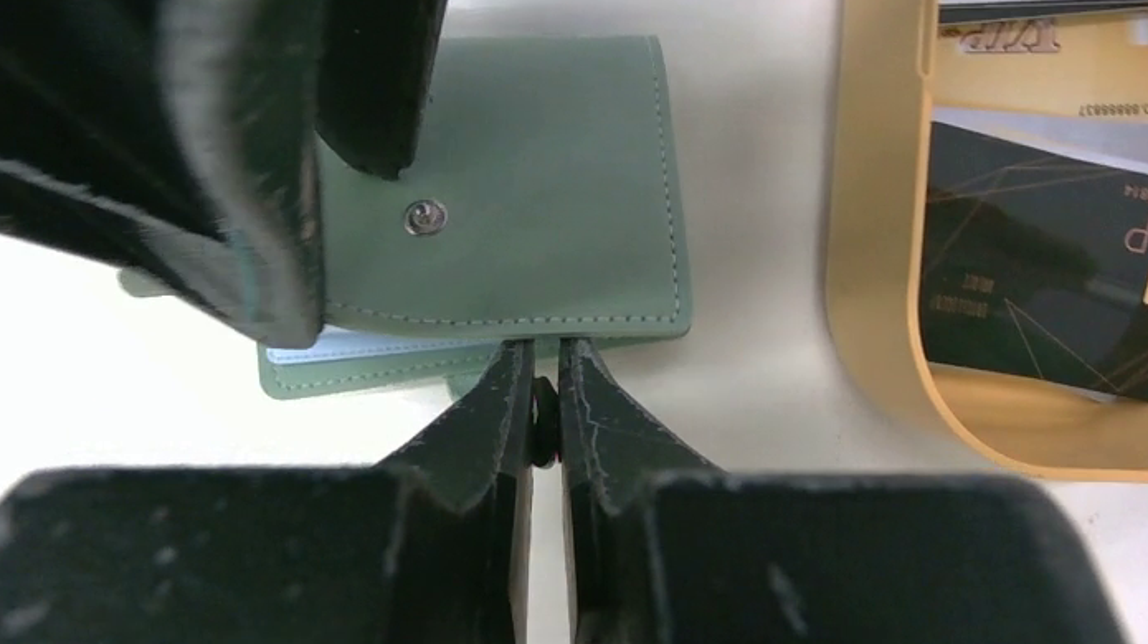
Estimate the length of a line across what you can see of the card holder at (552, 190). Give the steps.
Actual span ≈ 7.3 cm
Opposite edges: (469, 38), (475, 373)
Span in the image = √((475 - 469)² + (373 - 38)²) = 335 px
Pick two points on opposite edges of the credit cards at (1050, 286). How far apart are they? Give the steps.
Actual span ≈ 5.4 cm
Opposite edges: (1029, 375), (1081, 159)
Span in the image = √((1081 - 1029)² + (375 - 159)²) = 222 px
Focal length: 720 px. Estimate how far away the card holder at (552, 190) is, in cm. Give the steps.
Distance from the camera = focal length · actual span / span in the image = 720 · 7.3 / 335 = 15.7 cm
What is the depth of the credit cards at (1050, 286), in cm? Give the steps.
Distance from the camera = focal length · actual span / span in the image = 720 · 5.4 / 222 = 17.5 cm
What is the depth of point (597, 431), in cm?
8.9
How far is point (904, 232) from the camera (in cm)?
14.8
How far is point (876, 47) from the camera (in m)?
0.17
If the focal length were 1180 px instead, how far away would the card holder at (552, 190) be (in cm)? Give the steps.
Distance from the camera = focal length · actual span / span in the image = 1180 · 7.3 / 335 = 25.7 cm
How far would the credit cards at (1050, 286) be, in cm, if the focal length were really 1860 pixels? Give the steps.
Distance from the camera = focal length · actual span / span in the image = 1860 · 5.4 / 222 = 45.2 cm
